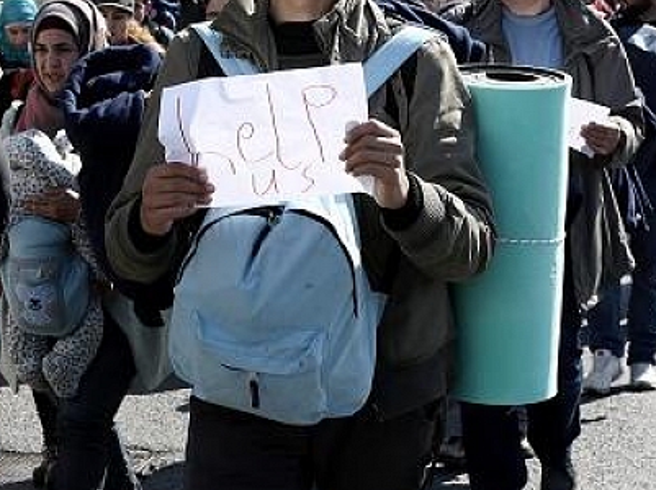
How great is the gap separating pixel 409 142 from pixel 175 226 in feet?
1.53

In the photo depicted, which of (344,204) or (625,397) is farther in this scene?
(625,397)

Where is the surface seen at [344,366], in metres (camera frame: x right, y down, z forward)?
(0.03, 0.22, 3.84)

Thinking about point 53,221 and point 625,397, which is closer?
point 53,221

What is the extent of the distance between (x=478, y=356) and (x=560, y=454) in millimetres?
2974

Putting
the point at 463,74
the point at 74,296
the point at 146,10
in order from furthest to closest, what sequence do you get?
1. the point at 146,10
2. the point at 74,296
3. the point at 463,74

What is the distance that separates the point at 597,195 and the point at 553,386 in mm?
2496

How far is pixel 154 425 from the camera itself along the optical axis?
9091mm

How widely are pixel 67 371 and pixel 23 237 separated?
45cm

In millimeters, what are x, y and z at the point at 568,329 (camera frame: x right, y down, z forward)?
(779, 272, 6963)

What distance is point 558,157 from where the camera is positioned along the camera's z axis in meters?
4.36

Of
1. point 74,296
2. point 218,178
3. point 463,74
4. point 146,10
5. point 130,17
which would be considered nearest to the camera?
point 218,178

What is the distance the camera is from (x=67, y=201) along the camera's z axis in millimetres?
6508

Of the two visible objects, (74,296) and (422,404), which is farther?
(74,296)

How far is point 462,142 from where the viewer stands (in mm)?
4025

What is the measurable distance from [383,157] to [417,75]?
306 millimetres

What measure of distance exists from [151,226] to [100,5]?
16.0 feet

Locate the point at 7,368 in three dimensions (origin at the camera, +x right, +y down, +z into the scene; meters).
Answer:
(-1.01, 0.39, 6.70)

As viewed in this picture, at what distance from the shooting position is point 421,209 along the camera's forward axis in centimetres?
378

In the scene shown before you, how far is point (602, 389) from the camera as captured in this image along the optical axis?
9865 millimetres

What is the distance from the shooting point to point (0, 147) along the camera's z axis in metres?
4.39

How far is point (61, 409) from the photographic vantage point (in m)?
6.34

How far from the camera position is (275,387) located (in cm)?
384
